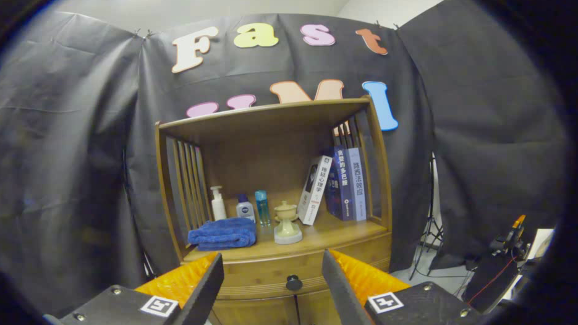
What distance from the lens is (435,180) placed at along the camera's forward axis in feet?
3.404

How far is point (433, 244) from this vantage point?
1130mm

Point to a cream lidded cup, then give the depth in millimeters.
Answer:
(285, 211), 672 millimeters

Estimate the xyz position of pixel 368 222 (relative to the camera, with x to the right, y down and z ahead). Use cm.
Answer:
(24.1, 20.1, 55.0)

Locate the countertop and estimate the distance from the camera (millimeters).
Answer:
(334, 228), 560 millimeters

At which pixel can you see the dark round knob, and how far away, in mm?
[293, 283], 389 mm

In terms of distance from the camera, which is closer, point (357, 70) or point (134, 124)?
point (134, 124)

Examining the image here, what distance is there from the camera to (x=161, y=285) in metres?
0.073

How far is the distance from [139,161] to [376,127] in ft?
2.913

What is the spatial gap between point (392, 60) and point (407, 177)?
0.826m

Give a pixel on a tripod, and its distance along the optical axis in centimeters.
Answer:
(430, 232), 108.6 centimeters

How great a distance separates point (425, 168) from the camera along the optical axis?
0.978m

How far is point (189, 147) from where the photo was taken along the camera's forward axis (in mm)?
622

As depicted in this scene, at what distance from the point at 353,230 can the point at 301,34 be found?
110.5 centimetres

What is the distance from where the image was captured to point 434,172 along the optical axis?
40.63 inches

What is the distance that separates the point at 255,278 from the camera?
15.77 inches

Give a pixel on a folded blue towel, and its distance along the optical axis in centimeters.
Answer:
[222,233], 46.9 centimeters

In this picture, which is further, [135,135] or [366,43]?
[366,43]

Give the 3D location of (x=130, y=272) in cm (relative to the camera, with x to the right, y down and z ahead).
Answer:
(-67.5, 52.7, 53.3)

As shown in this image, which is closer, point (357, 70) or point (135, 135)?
point (135, 135)

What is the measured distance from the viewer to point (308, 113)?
544 millimetres

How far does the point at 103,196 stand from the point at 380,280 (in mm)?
894

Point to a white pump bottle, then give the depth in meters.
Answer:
(217, 202), 0.674 meters
